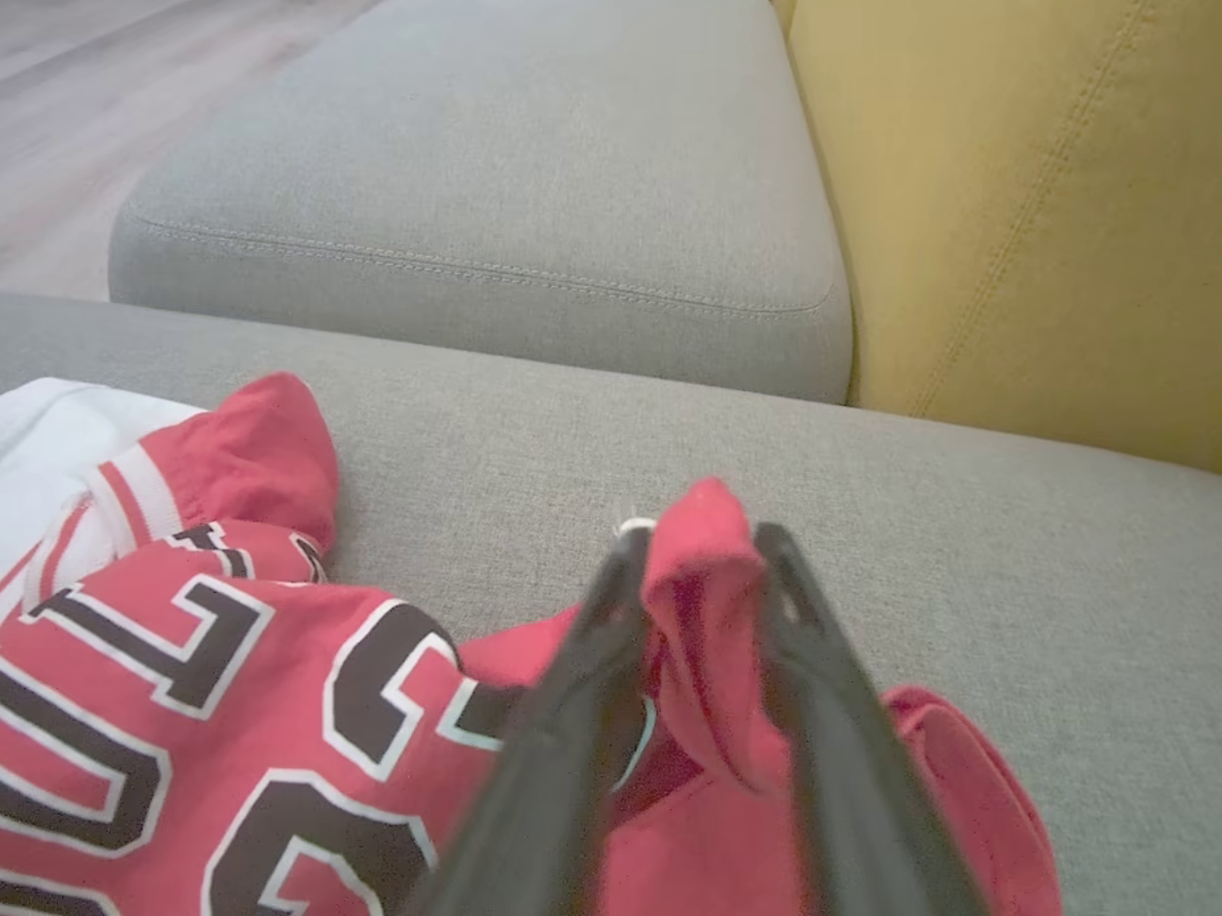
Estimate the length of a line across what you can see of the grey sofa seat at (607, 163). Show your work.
True size ≈ 49.4 cm
Edges: (228, 110), (822, 193)
Apparent size = sqrt((822 - 228)^2 + (193 - 110)^2) = 600 px
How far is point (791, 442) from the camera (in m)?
0.310
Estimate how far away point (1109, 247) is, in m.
0.357
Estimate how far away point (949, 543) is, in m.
0.274
